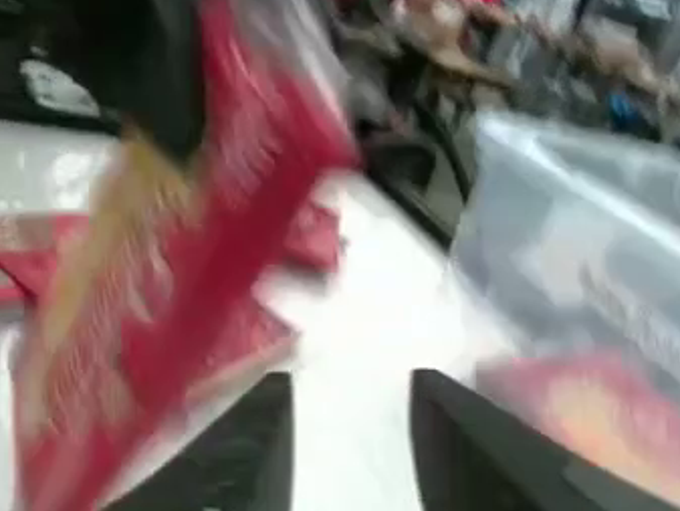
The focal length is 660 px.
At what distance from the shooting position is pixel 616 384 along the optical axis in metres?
0.264

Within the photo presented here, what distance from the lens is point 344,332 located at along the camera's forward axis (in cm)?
39.1

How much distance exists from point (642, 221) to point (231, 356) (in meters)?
0.184

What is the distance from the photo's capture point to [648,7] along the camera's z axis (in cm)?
514.4

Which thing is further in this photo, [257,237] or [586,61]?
[586,61]

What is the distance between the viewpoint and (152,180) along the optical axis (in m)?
0.163

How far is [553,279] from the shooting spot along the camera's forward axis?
287mm

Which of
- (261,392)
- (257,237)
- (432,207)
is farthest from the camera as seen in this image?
(432,207)

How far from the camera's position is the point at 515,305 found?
30.9 cm

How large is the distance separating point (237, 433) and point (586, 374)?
231 millimetres

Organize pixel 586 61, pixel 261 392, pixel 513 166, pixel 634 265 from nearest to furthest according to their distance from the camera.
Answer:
pixel 261 392
pixel 634 265
pixel 513 166
pixel 586 61

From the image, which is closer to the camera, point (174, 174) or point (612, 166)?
point (174, 174)

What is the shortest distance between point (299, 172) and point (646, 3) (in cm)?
582.9

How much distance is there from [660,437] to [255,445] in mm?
221

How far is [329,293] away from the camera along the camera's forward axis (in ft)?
1.398

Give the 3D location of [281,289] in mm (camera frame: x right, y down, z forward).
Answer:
(-38, 22, 410)

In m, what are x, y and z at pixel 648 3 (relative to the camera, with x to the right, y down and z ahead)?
(2.304, -1.891, 5.152)

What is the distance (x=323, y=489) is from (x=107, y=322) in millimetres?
144

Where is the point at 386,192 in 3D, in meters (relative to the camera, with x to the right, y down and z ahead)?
(0.044, -0.061, 0.646)

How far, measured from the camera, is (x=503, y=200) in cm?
30.9

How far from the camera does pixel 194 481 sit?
6.4cm

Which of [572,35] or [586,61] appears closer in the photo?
[572,35]
